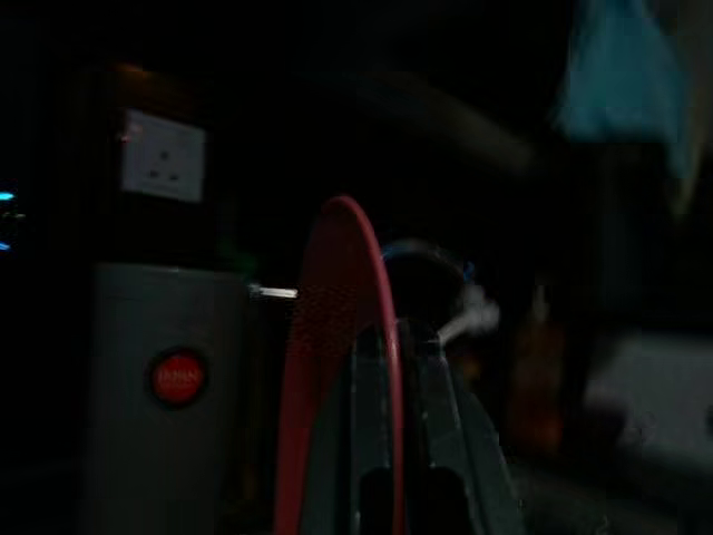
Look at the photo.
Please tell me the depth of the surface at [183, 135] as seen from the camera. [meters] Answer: 0.473 meters, roughly.
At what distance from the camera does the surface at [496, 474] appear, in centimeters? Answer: It's roughly 6.7 centimeters from the lens.
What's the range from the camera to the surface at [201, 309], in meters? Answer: I'd say 0.350 meters.
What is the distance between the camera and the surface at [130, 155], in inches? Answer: I'd say 17.3 inches.
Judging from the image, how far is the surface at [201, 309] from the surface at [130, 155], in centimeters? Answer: 19.6 centimeters or so.
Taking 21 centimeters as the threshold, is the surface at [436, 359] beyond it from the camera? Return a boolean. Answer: false
